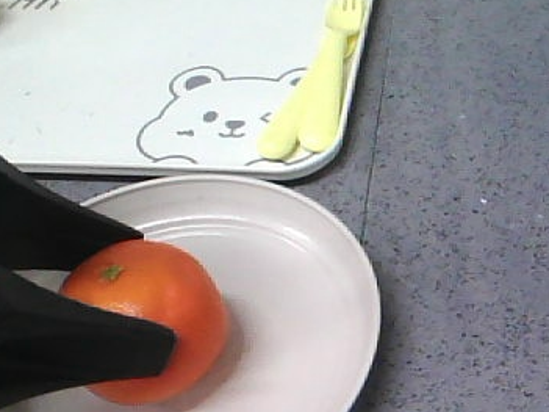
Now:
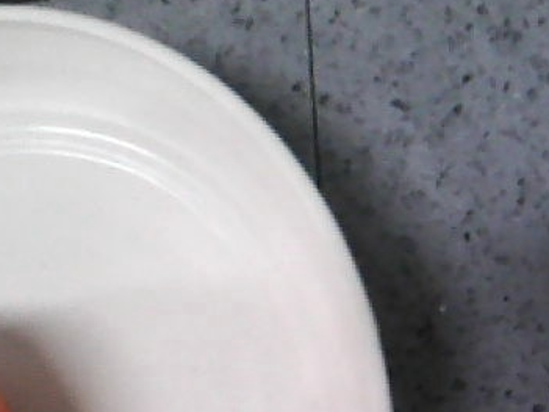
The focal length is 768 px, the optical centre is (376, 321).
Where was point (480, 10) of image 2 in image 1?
[434, 225]
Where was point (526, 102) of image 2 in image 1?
[445, 258]
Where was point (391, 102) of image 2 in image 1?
[393, 249]
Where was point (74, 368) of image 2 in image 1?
[242, 316]
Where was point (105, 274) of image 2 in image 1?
[263, 285]
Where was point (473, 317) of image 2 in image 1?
[410, 322]
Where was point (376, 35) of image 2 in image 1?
[391, 226]
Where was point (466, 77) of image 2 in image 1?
[424, 246]
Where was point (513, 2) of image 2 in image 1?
[447, 225]
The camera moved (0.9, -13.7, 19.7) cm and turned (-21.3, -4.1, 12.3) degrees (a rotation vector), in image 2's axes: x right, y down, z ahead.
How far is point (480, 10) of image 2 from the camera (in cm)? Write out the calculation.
In image 1: (434, 225)
Lens distortion: small
Corrected for the turn = (434, 225) rotated by (21.3, 4.1, -12.3) degrees = (443, -113)
Disparity in y = -113 − 10 = -123 px
Pixels from centre = -113 − 321 = -434 px
Depth = (focal length × move down − pixels from centre × move ahead) ÷ disparity = (768 × (-13.7) − (-434) × 19.7) ÷ (-123) = (-10521.6 − (-8549.8)) ÷ (-123) = -1971.8 ÷ (-123) = 16.0 cm
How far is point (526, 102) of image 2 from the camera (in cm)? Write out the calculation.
In image 1: (445, 258)
Lens distortion: small
Corrected for the turn = (445, 258) rotated by (21.3, 4.1, -12.3) degrees = (462, -75)
Disparity in y = -75 − 102 = -177 px
Pixels from centre = -75 − 321 = -396 px
Depth = (focal length × move down − pixels from centre × move ahead) ÷ disparity = (768 × (-13.7) − (-396) × 19.7) ÷ (-177) = (-10521.6 − (-7801.2)) ÷ (-177) = -2720.4 ÷ (-177) = 15.4 cm
